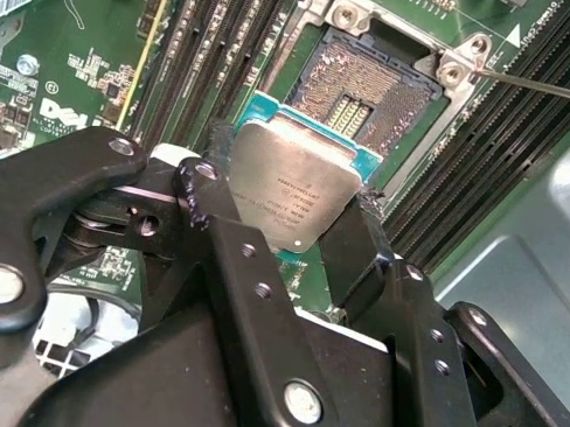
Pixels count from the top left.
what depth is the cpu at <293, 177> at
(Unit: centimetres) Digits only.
14.2
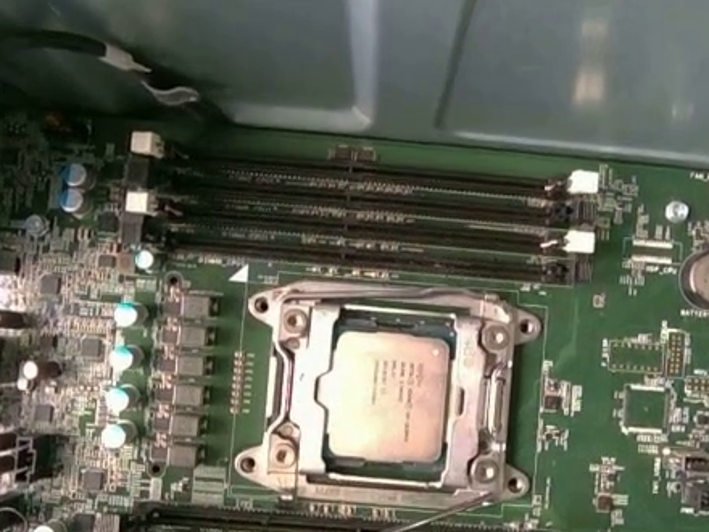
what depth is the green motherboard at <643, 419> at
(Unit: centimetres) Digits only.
21.7
